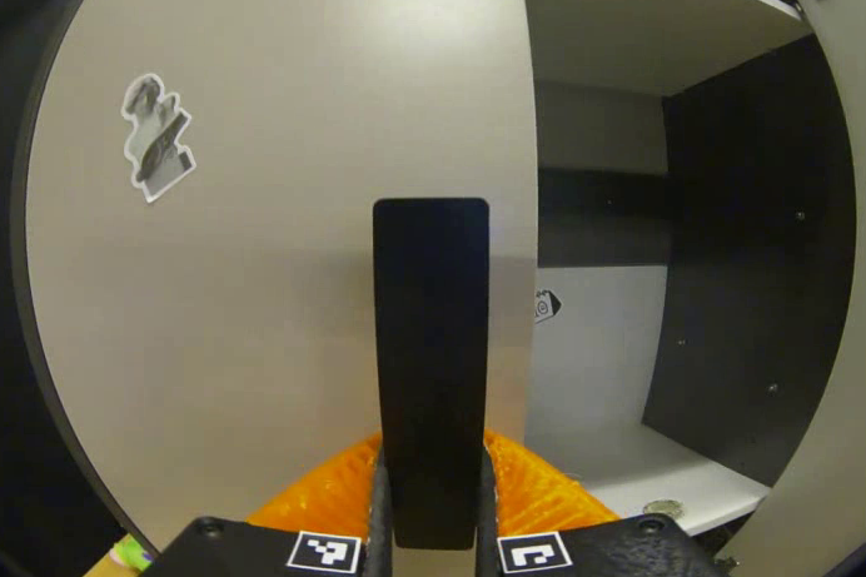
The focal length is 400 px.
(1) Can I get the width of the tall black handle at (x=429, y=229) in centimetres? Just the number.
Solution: 2.9
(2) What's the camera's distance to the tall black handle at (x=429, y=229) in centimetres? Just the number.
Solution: 10.0
